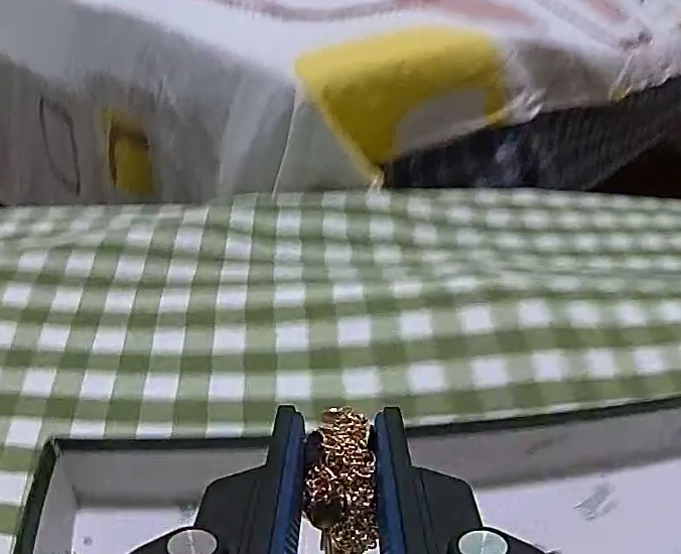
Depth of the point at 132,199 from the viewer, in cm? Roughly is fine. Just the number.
59
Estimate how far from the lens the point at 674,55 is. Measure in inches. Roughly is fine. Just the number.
36
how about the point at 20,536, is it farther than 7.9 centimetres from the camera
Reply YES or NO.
YES
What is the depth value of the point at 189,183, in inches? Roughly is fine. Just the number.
20
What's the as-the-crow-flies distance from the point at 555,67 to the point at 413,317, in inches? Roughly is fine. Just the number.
17
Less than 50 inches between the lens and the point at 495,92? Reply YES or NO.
YES
